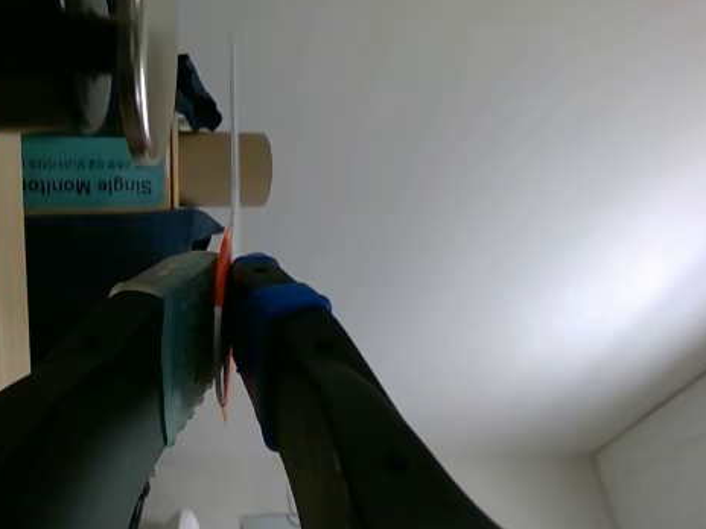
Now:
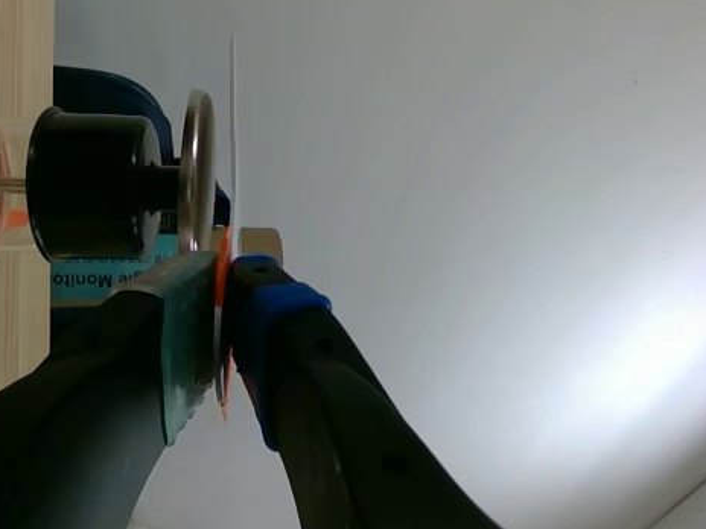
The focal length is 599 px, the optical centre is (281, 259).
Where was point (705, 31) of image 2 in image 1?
out of view
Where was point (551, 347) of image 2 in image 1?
[542, 261]
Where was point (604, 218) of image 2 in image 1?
[606, 129]
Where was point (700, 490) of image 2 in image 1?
[674, 398]
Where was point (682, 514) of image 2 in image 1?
[654, 421]
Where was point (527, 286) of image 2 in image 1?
[521, 199]
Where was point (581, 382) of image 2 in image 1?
[569, 296]
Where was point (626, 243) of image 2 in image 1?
[625, 156]
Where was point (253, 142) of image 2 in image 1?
[241, 42]
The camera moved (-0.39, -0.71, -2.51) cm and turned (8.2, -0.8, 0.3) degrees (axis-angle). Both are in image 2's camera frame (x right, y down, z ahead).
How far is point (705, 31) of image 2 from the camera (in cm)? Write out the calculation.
Match in image 1: out of view, so can't triangulate
Depth ≈ 89.9 cm
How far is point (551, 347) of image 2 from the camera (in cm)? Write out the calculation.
Match in image 1: (542, 261)
Lens distortion: small
Without the rotation = (542, 261) rotated by (-8.2, 0.8, -0.3) degrees = (555, 346)
Disparity in x = 555 - 551 = 4 px, too small to triangulate
Depth ≈ 145.0 cm
